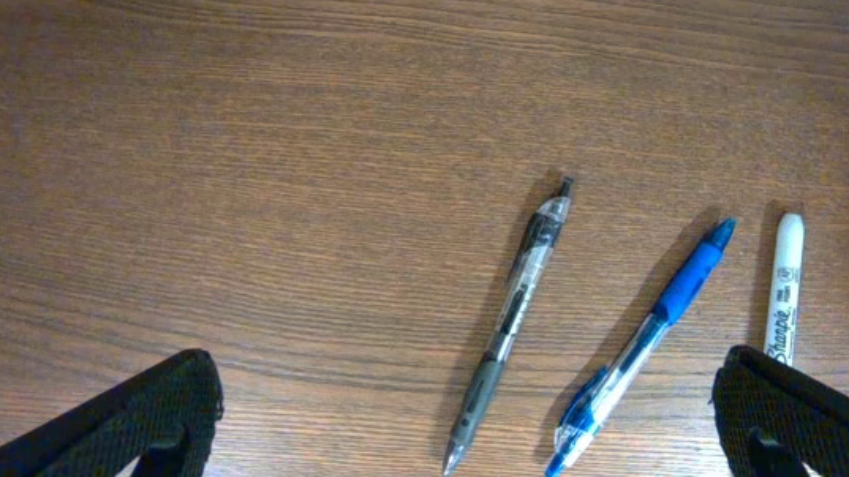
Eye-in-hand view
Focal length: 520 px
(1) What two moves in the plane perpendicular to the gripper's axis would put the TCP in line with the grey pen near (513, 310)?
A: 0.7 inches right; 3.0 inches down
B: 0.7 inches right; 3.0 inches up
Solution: A
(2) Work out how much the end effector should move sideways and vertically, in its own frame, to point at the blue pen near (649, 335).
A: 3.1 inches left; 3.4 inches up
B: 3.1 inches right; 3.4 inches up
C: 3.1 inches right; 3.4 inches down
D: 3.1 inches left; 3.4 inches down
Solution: C
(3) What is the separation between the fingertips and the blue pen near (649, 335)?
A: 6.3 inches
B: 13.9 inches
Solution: A
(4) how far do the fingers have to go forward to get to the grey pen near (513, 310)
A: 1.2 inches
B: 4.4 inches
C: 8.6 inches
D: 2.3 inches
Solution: B
